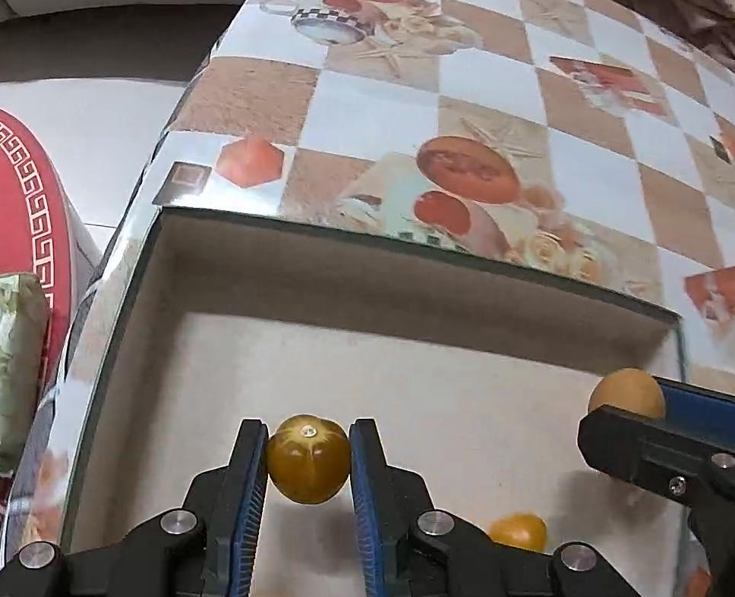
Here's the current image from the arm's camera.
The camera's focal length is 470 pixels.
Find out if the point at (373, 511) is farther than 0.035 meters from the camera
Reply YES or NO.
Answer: YES
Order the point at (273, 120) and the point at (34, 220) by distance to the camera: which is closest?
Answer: That's the point at (273, 120).
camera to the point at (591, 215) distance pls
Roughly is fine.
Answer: 0.22 meters.
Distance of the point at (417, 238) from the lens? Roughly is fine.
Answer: The point at (417, 238) sits about 0.20 meters away.
